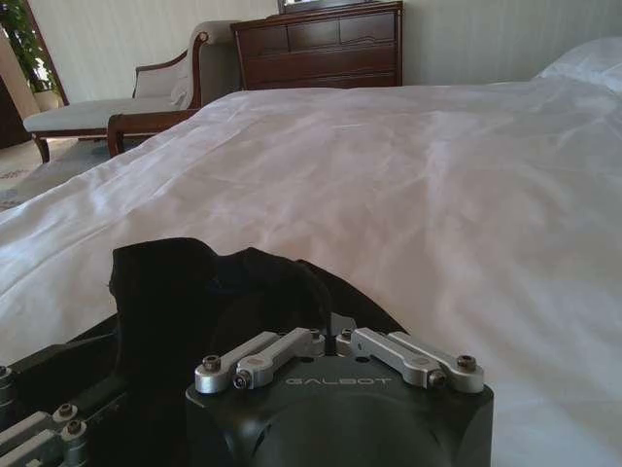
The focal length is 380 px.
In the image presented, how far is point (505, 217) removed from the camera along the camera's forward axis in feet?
1.276

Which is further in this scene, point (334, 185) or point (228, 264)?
point (334, 185)

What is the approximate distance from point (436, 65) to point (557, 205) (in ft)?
9.274

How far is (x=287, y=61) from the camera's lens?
2616 millimetres

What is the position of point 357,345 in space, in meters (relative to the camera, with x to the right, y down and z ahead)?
(0.022, 0.048, 0.165)

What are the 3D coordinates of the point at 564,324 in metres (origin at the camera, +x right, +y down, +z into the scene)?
(0.184, 0.063, 0.269)

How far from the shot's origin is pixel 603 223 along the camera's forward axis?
0.364m

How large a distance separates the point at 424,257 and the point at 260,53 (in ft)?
8.703

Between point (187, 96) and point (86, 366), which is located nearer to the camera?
point (86, 366)

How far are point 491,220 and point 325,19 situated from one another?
2467 millimetres

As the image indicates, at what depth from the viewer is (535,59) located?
2.658 metres

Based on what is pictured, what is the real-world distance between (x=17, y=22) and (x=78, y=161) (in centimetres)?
227.9

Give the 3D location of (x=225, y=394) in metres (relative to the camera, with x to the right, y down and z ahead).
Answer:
(-0.027, 0.053, 0.126)

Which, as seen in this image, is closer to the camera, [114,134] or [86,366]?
[86,366]

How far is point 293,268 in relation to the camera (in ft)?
0.732

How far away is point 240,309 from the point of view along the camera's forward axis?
24.1 cm

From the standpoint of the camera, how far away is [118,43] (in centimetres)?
333.9

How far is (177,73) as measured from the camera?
321.4 centimetres

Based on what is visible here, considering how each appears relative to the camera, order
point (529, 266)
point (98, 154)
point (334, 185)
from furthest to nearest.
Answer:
point (98, 154) > point (334, 185) > point (529, 266)

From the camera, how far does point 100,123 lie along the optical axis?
293.6 centimetres

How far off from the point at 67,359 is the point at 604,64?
119.0 cm

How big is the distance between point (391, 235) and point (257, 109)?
737mm

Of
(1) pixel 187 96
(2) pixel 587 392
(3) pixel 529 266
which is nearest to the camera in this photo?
(2) pixel 587 392
